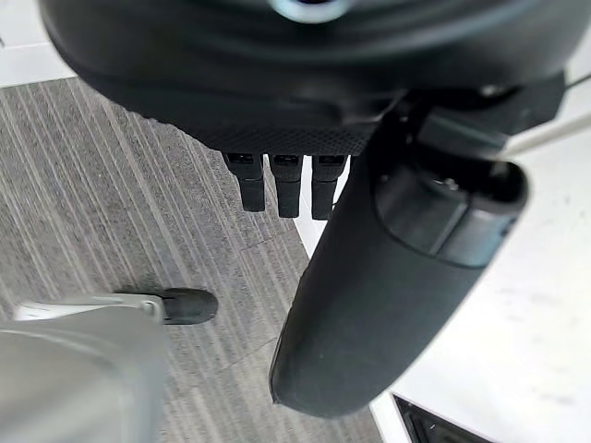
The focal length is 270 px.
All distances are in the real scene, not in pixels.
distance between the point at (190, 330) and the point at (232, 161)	55 cm
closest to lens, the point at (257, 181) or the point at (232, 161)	the point at (232, 161)
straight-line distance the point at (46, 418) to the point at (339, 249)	26 cm
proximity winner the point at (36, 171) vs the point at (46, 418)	the point at (46, 418)
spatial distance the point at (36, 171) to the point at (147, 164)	19 cm
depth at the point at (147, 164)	59 cm
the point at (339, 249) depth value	6 cm
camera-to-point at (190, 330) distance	58 cm
